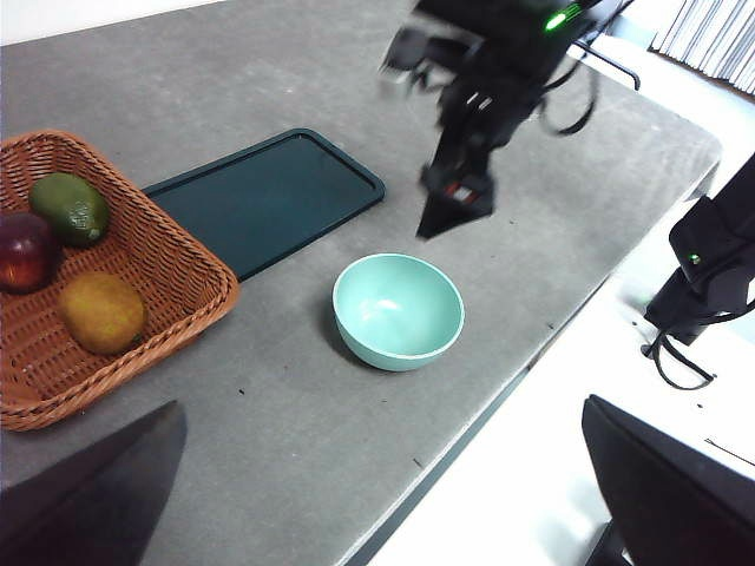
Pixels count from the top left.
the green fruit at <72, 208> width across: 5.0 cm
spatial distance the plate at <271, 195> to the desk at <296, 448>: 30.9 cm
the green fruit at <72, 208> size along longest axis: 7.4 cm
